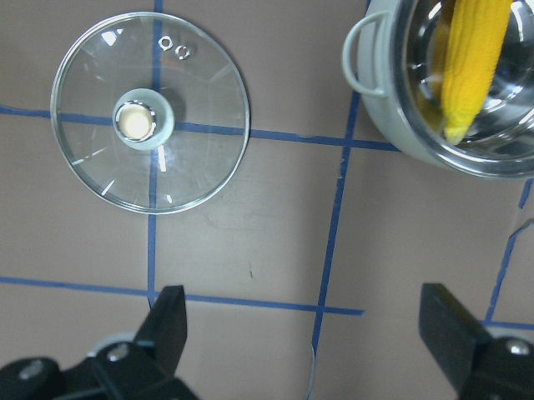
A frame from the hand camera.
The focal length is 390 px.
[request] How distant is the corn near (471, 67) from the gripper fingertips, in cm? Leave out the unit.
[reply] 32.2
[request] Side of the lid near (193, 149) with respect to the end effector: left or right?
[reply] left
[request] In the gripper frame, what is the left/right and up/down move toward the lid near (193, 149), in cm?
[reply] 12.1 to the left / 3.0 up
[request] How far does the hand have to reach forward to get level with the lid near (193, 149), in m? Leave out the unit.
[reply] 0.343
